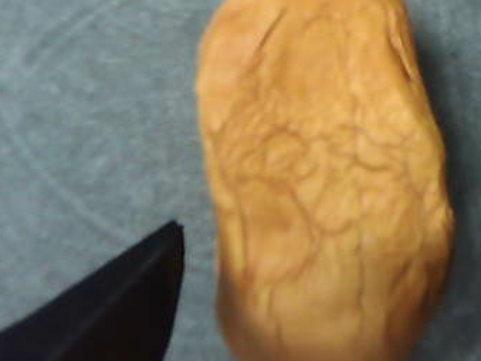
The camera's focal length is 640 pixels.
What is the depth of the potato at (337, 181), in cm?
11.8
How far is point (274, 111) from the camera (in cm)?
11.8
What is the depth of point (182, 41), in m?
0.167
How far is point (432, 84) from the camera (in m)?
0.166
